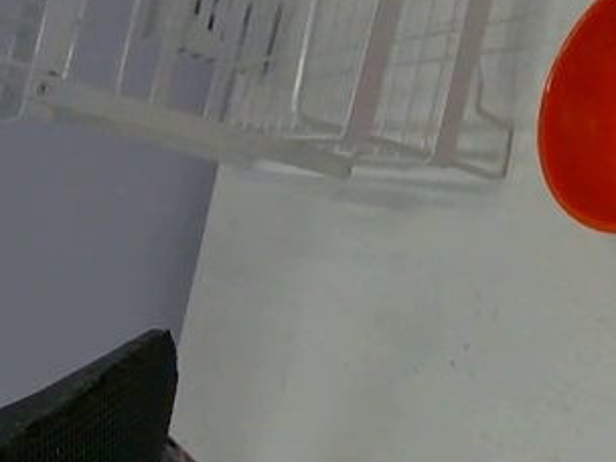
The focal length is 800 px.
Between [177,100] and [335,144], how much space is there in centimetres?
53.0

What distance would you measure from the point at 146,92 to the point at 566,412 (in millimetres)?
645

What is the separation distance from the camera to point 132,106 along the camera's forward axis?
0.424m

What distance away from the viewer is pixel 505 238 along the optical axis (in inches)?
17.38

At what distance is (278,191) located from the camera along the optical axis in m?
0.736

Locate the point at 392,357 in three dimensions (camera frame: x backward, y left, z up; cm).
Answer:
(-51.9, -5.6, -8.3)

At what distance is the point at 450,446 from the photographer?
1.466 feet

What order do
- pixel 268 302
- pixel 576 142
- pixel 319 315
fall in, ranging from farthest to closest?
pixel 268 302
pixel 319 315
pixel 576 142

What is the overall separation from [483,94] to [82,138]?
1.707 feet

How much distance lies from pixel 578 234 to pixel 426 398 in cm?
14.6

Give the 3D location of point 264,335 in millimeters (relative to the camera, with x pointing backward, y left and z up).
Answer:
(-701, 36, -90)

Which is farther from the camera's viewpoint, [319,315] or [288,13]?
[288,13]

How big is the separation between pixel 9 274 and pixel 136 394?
77.1cm

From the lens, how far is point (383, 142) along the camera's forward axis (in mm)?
413

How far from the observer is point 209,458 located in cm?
75.6

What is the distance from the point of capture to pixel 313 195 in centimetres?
66.9

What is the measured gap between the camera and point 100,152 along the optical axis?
2.891ft

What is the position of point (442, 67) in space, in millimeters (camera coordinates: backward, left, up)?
(-533, -92, 111)

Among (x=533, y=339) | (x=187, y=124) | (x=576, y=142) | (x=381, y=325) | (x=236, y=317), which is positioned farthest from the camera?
(x=236, y=317)

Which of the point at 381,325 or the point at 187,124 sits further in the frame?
the point at 381,325

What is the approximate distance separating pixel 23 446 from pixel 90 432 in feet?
0.059

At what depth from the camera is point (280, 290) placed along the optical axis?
0.689 metres

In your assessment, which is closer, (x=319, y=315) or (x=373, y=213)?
(x=373, y=213)
